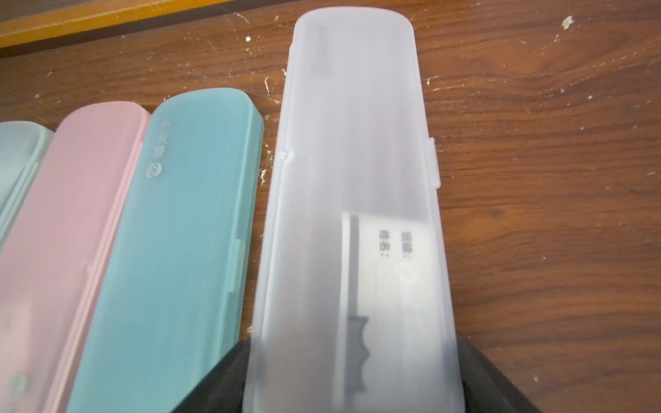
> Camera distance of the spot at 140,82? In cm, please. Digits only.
23.4
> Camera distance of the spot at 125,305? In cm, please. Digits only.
13.6
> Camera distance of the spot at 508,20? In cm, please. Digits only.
17.0
